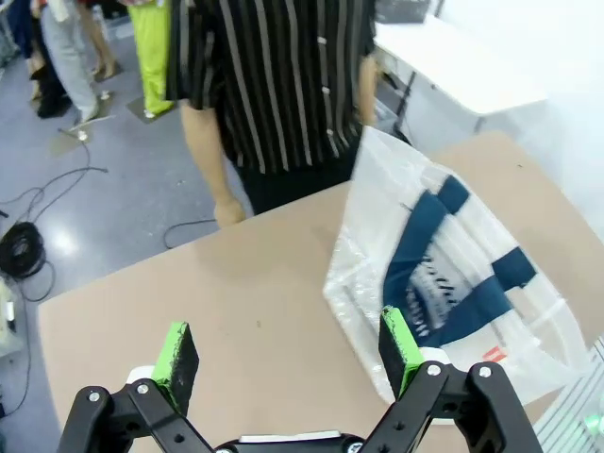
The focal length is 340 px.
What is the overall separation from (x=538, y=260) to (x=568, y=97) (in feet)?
3.258

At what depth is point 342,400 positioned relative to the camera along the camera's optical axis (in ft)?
1.466

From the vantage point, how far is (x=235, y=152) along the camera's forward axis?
2.281ft

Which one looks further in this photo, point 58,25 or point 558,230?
point 58,25

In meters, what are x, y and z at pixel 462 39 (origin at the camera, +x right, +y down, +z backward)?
(0.699, -0.834, -1.204)

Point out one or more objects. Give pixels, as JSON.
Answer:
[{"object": "shopping bag", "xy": [444, 273]}]

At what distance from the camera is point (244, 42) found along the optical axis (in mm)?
492

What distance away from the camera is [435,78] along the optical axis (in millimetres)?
944

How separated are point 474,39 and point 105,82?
9.313 ft

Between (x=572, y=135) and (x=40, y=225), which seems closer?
(x=572, y=135)

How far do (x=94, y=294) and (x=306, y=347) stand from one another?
370mm

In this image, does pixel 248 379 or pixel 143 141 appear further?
pixel 143 141

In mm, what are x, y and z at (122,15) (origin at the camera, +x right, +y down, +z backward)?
(-1702, -2048, -2464)

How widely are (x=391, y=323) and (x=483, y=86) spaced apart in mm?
1145

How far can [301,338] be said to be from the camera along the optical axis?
499 mm

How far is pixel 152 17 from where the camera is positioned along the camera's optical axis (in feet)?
5.236

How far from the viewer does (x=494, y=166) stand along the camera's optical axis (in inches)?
29.20

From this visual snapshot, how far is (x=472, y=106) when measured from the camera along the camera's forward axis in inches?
34.50
